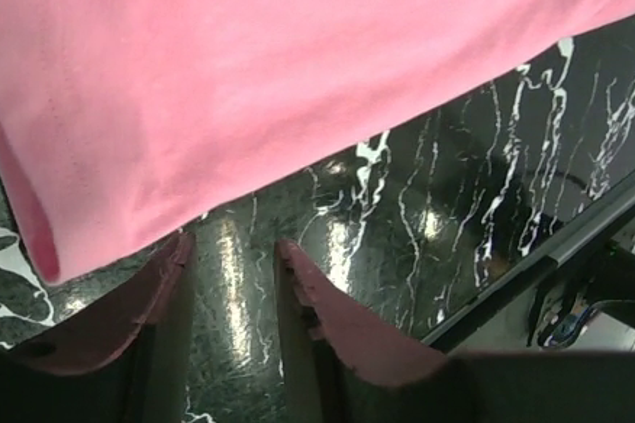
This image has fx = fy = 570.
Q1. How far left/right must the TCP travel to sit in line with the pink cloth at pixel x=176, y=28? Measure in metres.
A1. left by 0.02

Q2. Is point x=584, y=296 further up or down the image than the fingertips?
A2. down

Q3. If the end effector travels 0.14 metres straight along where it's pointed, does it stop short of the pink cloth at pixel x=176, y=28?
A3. nope

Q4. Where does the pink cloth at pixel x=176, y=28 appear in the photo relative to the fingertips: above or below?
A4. above

